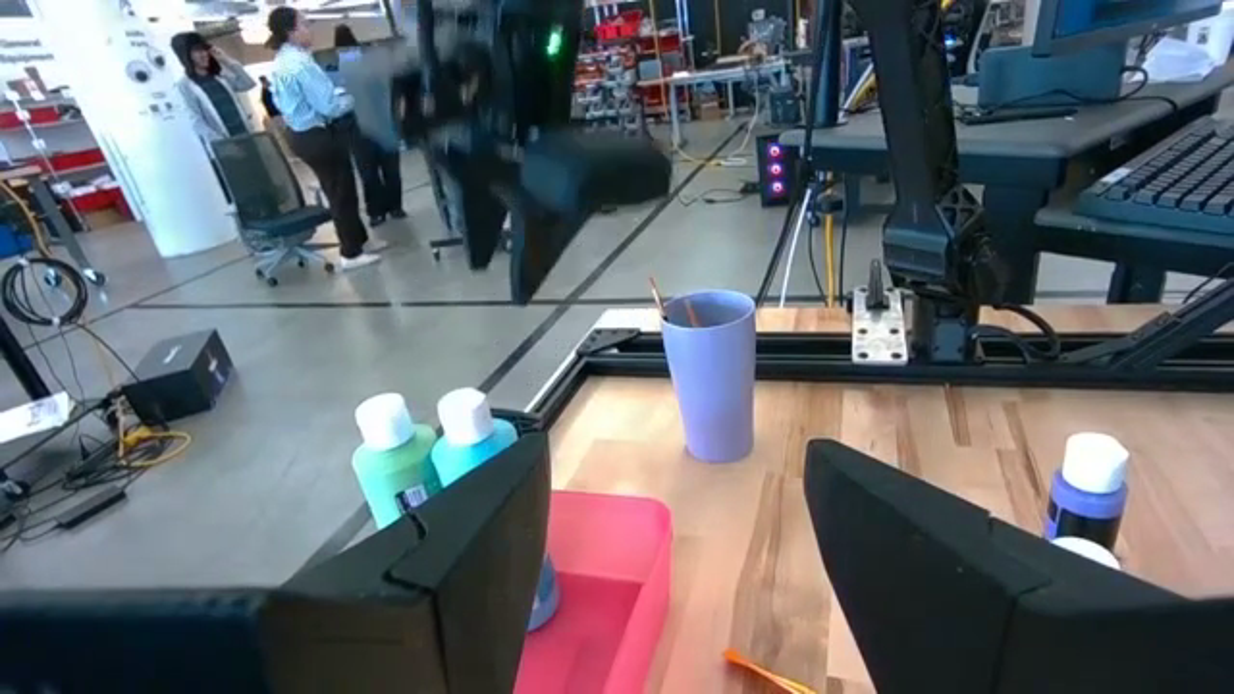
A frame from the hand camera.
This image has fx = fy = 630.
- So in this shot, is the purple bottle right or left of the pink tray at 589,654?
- Right.
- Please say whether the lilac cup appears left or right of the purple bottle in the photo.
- Left.
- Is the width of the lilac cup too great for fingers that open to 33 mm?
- Yes.
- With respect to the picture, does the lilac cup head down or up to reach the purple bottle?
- Down.
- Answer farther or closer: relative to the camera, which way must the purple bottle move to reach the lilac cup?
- Farther.
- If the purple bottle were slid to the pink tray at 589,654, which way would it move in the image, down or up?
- Down.
